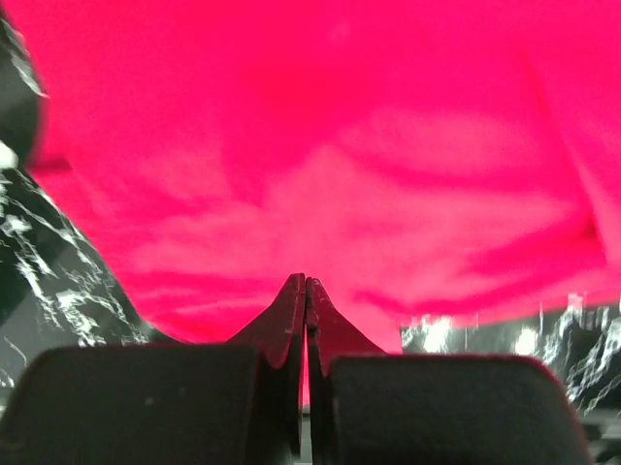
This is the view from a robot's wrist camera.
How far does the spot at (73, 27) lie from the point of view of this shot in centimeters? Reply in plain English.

The spot at (73, 27) has a depth from the camera of 18.5 cm.

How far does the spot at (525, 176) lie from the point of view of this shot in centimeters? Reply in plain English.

The spot at (525, 176) has a depth from the camera of 22.2 cm.

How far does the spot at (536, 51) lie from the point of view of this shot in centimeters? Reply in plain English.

The spot at (536, 51) has a depth from the camera of 18.6 cm.

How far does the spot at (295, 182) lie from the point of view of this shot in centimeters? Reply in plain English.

The spot at (295, 182) has a depth from the camera of 23.4 cm.

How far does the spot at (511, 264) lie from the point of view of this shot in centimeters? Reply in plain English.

The spot at (511, 264) has a depth from the camera of 27.1 cm.

